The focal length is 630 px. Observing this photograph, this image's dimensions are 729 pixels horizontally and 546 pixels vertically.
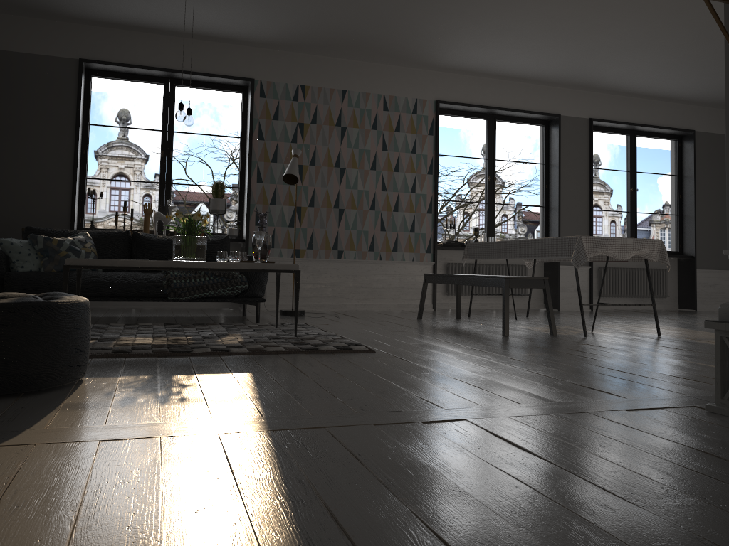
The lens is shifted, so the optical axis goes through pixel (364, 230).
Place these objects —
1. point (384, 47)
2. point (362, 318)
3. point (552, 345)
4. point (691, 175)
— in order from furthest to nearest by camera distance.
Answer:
point (691, 175) > point (384, 47) > point (362, 318) > point (552, 345)

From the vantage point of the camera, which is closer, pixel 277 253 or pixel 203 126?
pixel 277 253

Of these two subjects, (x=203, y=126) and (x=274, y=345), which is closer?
(x=274, y=345)

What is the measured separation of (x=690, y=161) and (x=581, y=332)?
5.25 metres

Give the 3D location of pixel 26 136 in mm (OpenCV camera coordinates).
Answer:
(-3447, -959, 6426)

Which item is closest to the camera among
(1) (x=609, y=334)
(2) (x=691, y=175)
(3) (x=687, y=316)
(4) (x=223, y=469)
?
(4) (x=223, y=469)

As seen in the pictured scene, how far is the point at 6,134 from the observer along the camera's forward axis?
20.9 feet

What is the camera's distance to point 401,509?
127cm

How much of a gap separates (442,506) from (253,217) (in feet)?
19.8

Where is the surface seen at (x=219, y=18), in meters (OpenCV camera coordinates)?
(-1.47, -2.15, 6.39)

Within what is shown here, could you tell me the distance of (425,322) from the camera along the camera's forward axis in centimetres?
592

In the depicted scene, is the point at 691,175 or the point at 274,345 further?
the point at 691,175

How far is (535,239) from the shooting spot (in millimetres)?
5461

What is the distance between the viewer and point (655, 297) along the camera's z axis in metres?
9.07

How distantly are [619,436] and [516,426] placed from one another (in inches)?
11.8

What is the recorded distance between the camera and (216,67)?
7.07 meters

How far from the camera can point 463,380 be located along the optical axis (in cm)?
277

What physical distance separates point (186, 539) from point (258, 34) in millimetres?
6358

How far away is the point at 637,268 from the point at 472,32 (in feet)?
14.8

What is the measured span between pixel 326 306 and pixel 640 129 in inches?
208

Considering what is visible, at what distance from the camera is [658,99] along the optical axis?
354 inches

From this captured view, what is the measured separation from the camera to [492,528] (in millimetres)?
1176

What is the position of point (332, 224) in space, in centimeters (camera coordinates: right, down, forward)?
(-38, -7, 740)
